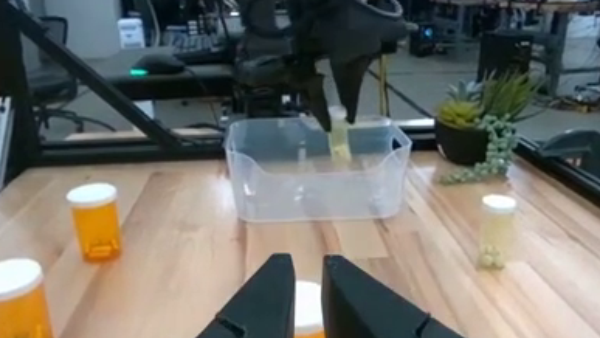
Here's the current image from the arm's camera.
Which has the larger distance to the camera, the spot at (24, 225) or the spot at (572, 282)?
the spot at (24, 225)
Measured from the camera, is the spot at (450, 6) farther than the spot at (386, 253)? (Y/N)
Y
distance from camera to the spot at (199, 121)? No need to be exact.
approx. 905 mm
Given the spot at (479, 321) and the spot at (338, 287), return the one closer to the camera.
the spot at (338, 287)
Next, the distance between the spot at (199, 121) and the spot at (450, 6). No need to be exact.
approx. 4078 mm
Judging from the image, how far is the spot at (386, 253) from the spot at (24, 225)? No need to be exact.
approx. 394 mm
